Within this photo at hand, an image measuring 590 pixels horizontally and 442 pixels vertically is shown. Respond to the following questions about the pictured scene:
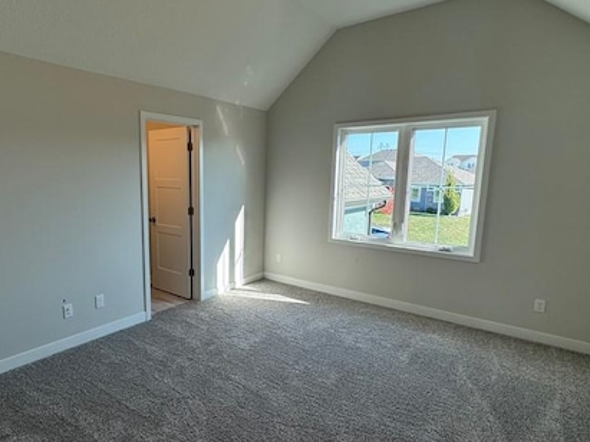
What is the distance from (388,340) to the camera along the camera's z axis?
11.6 ft

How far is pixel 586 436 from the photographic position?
2447 millimetres

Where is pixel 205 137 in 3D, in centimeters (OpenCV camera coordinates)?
(-103, -94, 412)

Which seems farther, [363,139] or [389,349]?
[363,139]

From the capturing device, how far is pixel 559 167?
11.7 feet

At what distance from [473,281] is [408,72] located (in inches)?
85.1

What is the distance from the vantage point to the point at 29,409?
6.91ft

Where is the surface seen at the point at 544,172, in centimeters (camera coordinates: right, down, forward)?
(206, -40, 361)

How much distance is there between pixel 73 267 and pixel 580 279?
4.25 m

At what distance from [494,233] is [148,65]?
3492 millimetres

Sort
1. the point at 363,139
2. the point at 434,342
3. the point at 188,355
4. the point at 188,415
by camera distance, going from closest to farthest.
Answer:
1. the point at 188,415
2. the point at 188,355
3. the point at 434,342
4. the point at 363,139

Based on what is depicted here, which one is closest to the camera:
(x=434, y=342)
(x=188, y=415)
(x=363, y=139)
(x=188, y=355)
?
(x=188, y=415)

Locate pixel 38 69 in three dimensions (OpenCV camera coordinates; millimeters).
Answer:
(-1913, -1127, 2529)

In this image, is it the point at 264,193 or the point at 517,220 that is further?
the point at 264,193

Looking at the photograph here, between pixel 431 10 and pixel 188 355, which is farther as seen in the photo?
pixel 431 10

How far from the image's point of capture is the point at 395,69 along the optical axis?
411 cm

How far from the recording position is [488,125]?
3.75 metres

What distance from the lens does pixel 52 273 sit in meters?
2.75

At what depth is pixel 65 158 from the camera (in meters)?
2.76

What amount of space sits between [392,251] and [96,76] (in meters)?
3.40

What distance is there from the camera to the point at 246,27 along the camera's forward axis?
3.49 metres

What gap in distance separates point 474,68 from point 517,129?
2.23 feet

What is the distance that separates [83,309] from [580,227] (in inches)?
167
